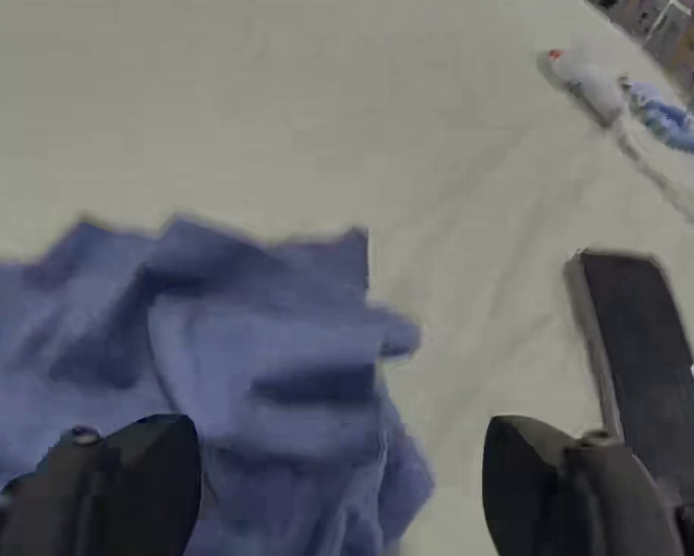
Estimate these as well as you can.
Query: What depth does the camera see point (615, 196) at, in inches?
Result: I'd say 11.5 in.
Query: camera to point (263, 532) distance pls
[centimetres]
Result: It's about 13.6 cm away.
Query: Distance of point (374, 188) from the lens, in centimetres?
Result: I'd estimate 25.4 cm.
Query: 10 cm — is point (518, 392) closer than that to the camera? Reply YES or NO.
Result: NO.
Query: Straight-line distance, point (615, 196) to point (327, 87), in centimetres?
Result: I get 24.0 cm.
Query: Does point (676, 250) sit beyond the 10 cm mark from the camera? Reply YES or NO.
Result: YES.
